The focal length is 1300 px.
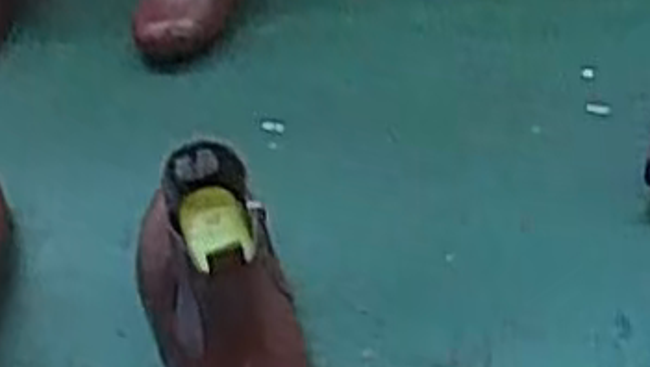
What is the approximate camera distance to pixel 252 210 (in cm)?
71.0

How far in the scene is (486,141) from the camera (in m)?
0.938

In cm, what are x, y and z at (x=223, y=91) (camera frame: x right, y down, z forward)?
(-7.7, -7.0, 100.3)

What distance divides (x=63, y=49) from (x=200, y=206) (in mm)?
424

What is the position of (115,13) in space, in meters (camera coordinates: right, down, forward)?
(-0.175, -0.142, 1.115)

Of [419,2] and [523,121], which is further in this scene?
[419,2]

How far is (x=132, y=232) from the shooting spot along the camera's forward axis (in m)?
0.898

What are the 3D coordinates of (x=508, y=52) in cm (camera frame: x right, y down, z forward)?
(14.6, -10.4, 103.0)

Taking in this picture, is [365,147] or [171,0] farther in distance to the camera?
[171,0]

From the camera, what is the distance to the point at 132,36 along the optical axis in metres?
1.082

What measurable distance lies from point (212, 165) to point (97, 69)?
38.1cm

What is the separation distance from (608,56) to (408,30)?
0.166 m

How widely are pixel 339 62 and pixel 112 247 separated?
0.248 meters

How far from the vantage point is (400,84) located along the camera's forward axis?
1017 mm

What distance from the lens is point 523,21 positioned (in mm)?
1068

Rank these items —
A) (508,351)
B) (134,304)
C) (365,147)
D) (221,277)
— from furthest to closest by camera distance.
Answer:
(365,147) > (134,304) > (508,351) > (221,277)

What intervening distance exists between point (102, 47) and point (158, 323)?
0.374 m

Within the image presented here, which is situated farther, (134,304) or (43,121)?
(43,121)

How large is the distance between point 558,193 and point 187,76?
12.46 inches

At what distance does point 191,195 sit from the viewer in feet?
2.399

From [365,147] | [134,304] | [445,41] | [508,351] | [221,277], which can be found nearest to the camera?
[221,277]

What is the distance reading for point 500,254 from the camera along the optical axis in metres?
0.821

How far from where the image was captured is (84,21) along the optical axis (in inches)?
44.04
